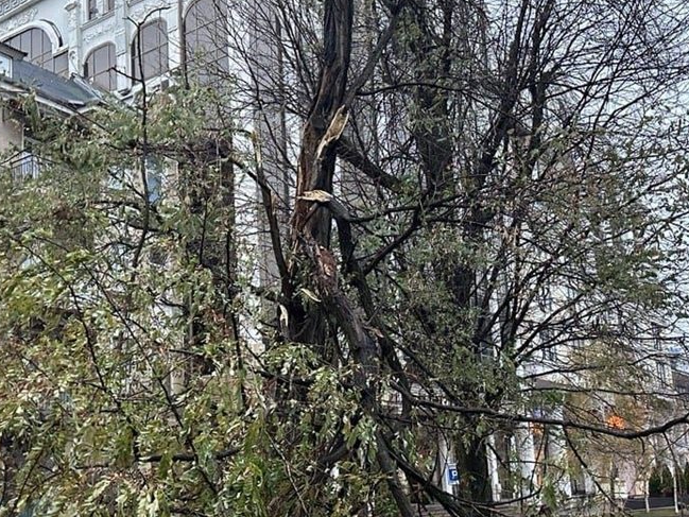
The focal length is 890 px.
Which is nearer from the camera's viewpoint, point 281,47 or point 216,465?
point 216,465

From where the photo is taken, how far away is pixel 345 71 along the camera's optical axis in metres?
6.82

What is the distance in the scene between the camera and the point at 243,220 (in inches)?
378

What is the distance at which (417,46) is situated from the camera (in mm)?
9409

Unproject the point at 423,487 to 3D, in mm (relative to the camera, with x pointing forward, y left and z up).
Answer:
(5985, -536, -1567)

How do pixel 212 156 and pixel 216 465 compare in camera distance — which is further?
pixel 212 156

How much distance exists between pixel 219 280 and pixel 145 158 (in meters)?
1.57

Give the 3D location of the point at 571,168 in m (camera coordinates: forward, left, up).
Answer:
(7.83, -1.95, 0.76)

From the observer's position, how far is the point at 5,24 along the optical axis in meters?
34.7

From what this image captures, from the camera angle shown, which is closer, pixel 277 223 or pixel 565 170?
pixel 277 223

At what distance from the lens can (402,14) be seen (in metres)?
9.19

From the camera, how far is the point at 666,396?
29.0ft

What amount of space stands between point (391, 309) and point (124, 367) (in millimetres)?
3326

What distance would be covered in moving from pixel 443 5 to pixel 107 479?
6.85m

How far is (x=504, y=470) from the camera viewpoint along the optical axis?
759cm

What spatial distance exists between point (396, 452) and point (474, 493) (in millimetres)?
2682

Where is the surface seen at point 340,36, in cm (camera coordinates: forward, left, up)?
(681, 4, 165)

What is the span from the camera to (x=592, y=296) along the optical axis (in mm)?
8235

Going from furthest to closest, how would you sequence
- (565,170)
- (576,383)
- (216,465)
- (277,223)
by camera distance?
(576,383), (565,170), (277,223), (216,465)

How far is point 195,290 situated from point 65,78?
83.1 feet

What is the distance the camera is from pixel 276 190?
1054cm

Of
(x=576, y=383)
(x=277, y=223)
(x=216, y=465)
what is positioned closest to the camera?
(x=216, y=465)

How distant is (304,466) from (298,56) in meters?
5.77
